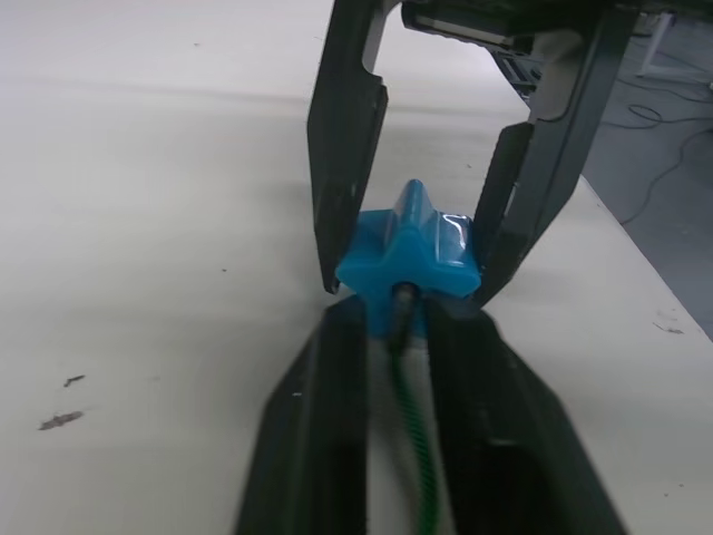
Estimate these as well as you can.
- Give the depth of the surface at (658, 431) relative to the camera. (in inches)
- In this image, the depth of the surface at (658, 431) is roughly 4.0 in.
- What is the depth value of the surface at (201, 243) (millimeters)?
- The distance from the camera to the surface at (201, 243) is 136 mm.
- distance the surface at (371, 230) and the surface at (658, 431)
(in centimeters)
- distance from the surface at (371, 230) to the surface at (658, 431) is roughly 8.2 cm
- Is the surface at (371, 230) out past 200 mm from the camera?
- No
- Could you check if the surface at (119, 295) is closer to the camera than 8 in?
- Yes
